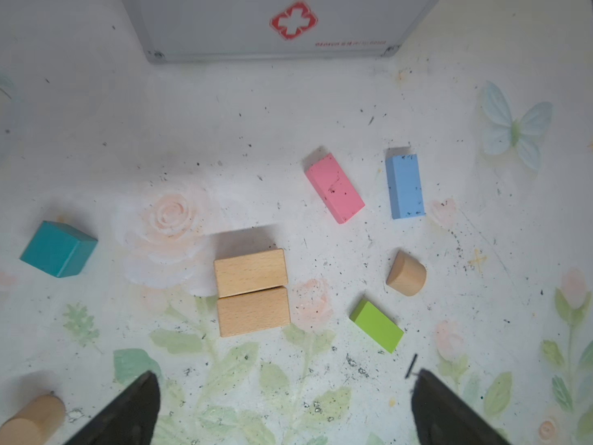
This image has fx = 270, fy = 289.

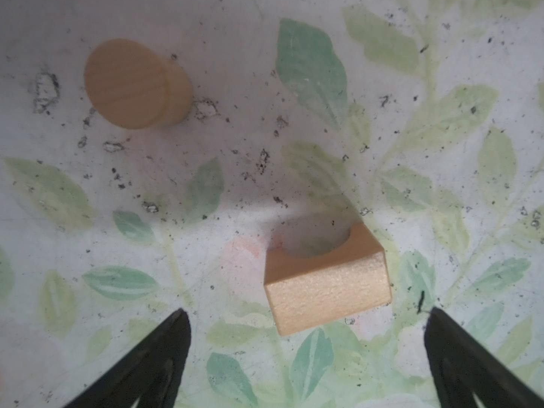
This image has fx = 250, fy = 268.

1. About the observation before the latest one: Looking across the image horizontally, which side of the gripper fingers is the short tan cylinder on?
right
